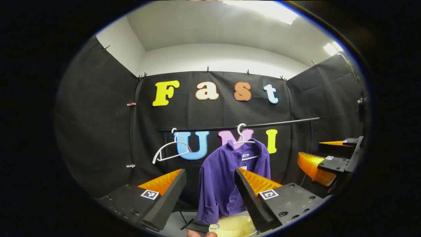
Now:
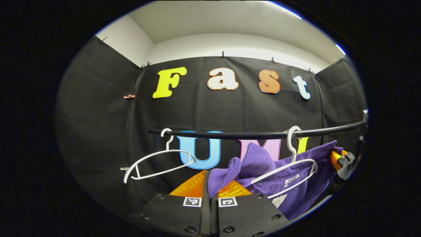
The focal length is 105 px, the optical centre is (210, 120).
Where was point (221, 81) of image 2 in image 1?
[205, 92]
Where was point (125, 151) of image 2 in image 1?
[130, 151]
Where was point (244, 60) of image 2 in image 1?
[224, 74]
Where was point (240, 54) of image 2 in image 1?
[222, 68]
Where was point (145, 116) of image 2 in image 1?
[147, 120]
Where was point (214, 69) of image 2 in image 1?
[200, 83]
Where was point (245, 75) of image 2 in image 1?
[224, 87]
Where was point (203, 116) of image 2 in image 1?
[193, 120]
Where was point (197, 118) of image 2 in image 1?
[188, 122]
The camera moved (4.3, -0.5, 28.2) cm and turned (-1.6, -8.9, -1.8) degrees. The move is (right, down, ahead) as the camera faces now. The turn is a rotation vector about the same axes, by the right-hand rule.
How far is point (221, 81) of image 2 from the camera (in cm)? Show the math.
Same point in image 1: (205, 92)
Lens distortion: too large to triangulate
Estimated depth ≈ 77.4 cm
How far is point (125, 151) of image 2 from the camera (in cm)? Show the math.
Same point in image 1: (130, 151)
Lens distortion: too large to triangulate
Estimated depth ≈ 67.0 cm
